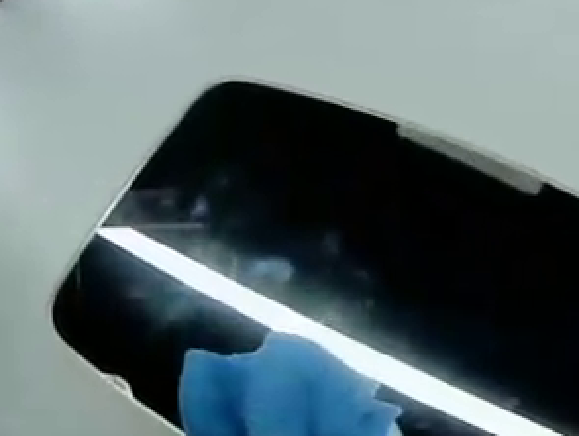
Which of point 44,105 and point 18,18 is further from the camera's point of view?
point 18,18

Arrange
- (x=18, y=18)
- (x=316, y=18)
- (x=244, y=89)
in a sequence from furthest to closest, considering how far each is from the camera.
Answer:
(x=18, y=18)
(x=316, y=18)
(x=244, y=89)

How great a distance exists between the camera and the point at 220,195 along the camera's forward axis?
0.181 meters

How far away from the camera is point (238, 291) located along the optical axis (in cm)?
15.6

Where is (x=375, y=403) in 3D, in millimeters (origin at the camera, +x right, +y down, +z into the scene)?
(27, 55, 115)

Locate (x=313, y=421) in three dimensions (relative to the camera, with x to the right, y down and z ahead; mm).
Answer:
(7, 57, 106)

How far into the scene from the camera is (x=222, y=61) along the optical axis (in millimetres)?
239

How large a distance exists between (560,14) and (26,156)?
392mm

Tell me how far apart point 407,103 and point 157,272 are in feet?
0.475

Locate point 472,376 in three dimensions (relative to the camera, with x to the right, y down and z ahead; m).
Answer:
(0.064, 0.053, 0.126)

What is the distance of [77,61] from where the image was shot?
0.279 meters

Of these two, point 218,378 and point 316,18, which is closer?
point 218,378

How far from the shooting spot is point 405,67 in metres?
0.215

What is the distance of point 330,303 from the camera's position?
0.148m

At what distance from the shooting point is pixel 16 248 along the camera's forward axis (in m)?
0.192

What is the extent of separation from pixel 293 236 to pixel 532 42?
0.208 m

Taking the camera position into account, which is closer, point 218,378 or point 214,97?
point 218,378

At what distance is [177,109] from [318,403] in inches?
6.96

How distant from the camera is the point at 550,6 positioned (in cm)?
24.2

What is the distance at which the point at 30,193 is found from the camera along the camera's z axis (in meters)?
0.211

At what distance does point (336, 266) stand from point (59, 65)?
28.0cm

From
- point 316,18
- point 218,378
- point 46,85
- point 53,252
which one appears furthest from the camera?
point 46,85

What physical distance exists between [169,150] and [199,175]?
0.087 feet
